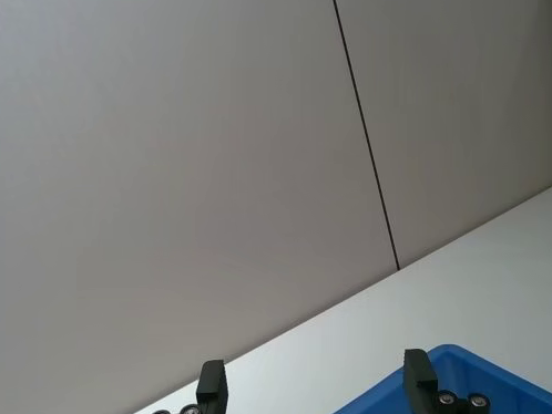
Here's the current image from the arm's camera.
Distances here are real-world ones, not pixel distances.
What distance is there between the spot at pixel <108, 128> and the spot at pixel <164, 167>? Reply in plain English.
Best guess: 6.8 centimeters.

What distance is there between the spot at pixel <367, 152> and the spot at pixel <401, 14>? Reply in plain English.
Best guess: 18.7 centimeters.

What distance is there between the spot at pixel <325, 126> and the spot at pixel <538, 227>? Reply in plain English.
Best guess: 35.9 centimeters.

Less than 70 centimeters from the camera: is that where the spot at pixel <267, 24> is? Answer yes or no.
yes

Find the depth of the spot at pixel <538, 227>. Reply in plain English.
The camera is 62.9 centimeters from the spot at pixel <538, 227>.

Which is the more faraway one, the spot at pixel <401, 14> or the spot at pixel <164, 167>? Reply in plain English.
The spot at pixel <401, 14> is the more distant one.

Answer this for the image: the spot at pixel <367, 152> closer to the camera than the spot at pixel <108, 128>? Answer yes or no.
no

